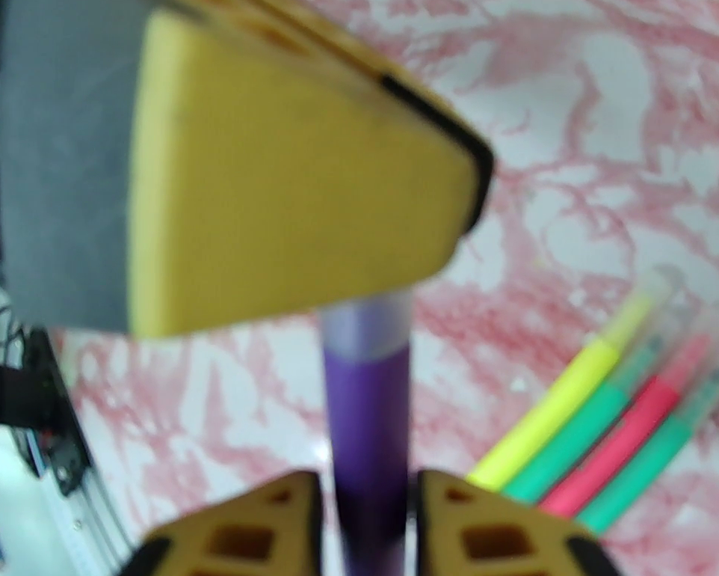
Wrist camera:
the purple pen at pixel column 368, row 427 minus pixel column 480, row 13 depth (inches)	-7
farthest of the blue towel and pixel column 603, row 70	No blue towel in this image
